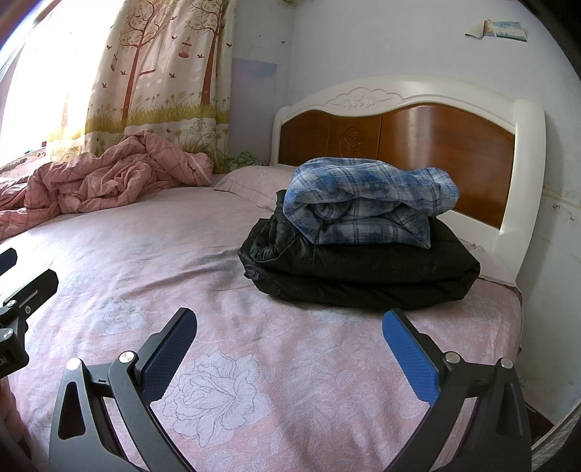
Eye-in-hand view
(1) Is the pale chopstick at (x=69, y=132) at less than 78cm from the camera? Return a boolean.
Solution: Not in frame.
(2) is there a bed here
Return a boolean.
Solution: True
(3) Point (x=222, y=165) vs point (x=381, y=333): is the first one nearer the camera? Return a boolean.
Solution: False
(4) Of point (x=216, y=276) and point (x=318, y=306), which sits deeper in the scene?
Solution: Point (x=216, y=276).
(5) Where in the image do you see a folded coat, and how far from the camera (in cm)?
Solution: (x=360, y=271), 20.9cm
